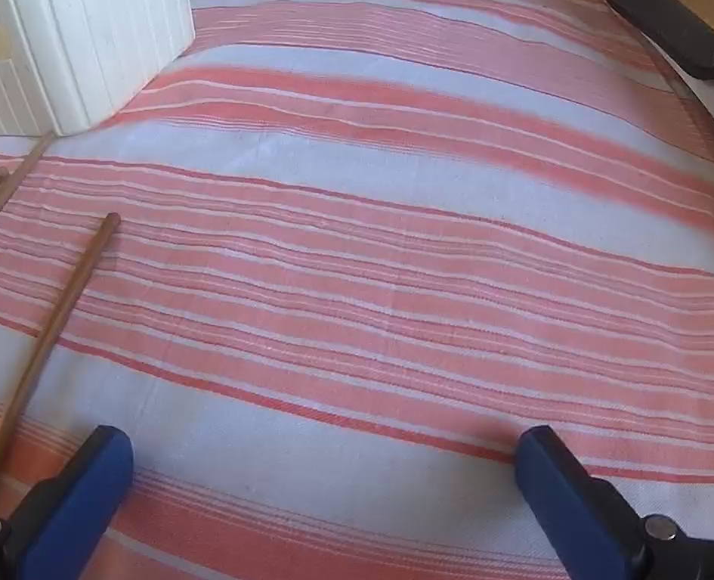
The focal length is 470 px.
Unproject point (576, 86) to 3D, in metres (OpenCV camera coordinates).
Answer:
(0.130, -0.117, 0.230)

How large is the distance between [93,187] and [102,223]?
2.3 centimetres

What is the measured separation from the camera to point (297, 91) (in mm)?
201

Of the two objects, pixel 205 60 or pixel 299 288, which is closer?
pixel 299 288

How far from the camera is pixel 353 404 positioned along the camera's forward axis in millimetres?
116

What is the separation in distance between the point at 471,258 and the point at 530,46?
0.20 meters

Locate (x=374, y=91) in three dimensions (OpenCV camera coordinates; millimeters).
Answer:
(9, -92, 203)

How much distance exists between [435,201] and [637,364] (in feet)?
0.29

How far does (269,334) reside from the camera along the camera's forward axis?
12.7cm

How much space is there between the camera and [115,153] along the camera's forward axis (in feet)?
0.57

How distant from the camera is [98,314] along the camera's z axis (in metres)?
0.13

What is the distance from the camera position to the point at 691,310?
13.9cm

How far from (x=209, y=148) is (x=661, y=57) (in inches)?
14.34

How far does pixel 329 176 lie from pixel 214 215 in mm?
44

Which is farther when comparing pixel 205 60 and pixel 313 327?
pixel 205 60

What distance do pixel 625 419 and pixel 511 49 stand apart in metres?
0.23

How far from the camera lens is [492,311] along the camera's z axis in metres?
0.14

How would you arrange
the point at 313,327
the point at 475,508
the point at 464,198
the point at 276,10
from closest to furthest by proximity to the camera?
the point at 475,508 → the point at 313,327 → the point at 464,198 → the point at 276,10

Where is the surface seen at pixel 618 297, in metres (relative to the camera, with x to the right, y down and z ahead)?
(0.089, 0.002, 0.140)

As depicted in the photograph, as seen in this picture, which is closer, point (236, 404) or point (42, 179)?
point (236, 404)

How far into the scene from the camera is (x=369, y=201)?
0.16 m

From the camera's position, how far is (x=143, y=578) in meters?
0.08

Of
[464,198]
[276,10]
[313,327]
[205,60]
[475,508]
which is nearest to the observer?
[475,508]
